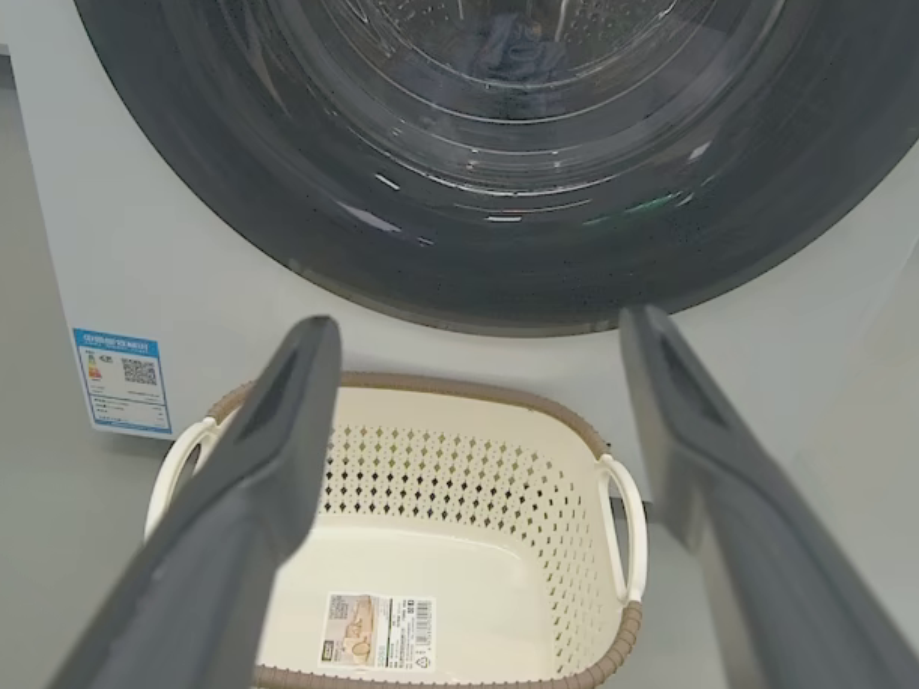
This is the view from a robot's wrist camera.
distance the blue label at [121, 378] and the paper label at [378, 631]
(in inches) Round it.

11

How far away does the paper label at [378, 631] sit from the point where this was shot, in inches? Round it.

21

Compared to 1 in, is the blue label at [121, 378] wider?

Yes

